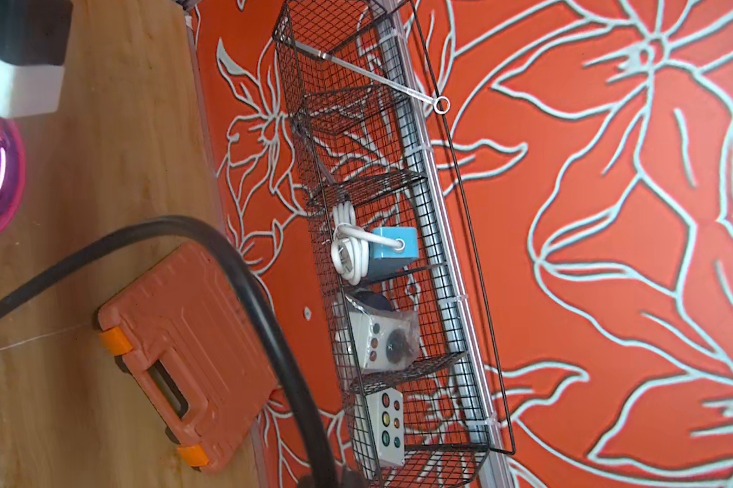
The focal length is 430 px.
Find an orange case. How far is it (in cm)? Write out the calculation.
Pixel: (174, 320)
Opposite edges: (141, 276), (248, 432)
Size in pixels = √((248 - 141)² + (432 - 276)²) = 189 px
True size ≈ 26.8 cm
Distance = focal length · true size / size in pixels = 430 · 26.8 / 189 = 61.0 cm
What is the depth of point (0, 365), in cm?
46.9
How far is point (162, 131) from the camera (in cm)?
72.9
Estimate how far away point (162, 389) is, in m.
0.59
